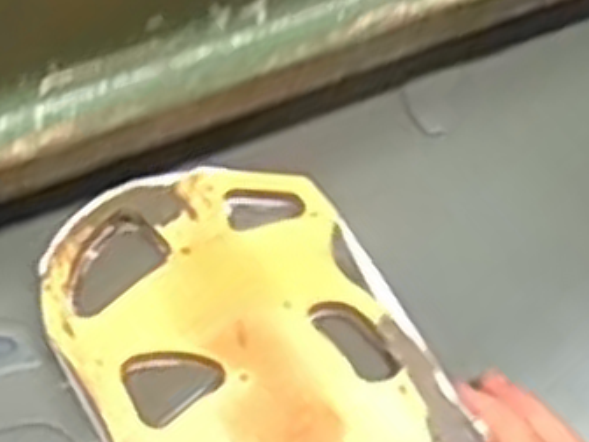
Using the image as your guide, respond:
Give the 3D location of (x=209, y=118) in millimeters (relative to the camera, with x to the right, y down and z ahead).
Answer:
(-28, -34, 408)

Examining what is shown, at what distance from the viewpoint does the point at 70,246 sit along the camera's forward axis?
0.41 metres

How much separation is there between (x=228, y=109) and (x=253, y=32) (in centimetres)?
2.6

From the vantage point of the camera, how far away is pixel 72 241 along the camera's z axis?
0.41 meters

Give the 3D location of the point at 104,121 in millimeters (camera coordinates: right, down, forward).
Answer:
(-61, -32, 391)

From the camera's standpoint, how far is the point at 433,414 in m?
0.39

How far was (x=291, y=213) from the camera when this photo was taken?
1.373 ft

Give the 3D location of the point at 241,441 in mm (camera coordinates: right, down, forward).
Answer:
(-17, 69, 383)

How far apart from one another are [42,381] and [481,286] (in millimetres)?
157

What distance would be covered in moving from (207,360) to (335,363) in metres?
0.04

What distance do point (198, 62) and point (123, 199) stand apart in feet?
0.18

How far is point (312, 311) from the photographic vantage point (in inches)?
15.90

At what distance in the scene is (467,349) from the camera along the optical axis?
43.0 cm

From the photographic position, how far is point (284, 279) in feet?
1.34

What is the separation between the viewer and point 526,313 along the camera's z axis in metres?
0.43

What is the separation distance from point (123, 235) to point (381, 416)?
10.7 centimetres

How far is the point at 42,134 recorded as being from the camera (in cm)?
38.6

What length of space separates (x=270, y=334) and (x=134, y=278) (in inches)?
2.01
